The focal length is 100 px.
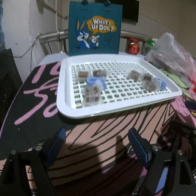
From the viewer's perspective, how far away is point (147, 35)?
20.29 inches

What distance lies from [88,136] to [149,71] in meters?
0.314

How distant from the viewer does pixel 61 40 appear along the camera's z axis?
0.433 m

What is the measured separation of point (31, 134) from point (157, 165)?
0.585 ft

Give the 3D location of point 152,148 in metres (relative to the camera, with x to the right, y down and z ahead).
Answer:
(0.051, 0.046, 0.069)

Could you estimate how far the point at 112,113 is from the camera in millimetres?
174

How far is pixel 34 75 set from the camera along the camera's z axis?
275 mm

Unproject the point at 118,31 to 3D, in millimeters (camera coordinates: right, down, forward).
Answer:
(105, -336, 387)

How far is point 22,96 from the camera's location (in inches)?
7.62

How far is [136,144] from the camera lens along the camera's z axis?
0.084 meters

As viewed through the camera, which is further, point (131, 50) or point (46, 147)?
point (131, 50)

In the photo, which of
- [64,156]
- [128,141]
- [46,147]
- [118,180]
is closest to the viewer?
[46,147]

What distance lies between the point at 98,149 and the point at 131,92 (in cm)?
13.9

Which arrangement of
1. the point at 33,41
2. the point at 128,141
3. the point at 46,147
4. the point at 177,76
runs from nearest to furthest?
the point at 46,147
the point at 128,141
the point at 33,41
the point at 177,76

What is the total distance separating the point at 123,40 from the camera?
149.4 centimetres

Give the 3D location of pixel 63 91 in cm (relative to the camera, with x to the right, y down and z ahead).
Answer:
(-6.0, -1.2, 16.0)

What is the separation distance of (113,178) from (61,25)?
5.034 feet

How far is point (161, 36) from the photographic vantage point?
1.075 ft

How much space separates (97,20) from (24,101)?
0.448 m

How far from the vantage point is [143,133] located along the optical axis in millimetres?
143

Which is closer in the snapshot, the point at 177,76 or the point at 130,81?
the point at 130,81

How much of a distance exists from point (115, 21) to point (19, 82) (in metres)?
0.555

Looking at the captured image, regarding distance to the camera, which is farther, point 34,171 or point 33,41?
point 33,41
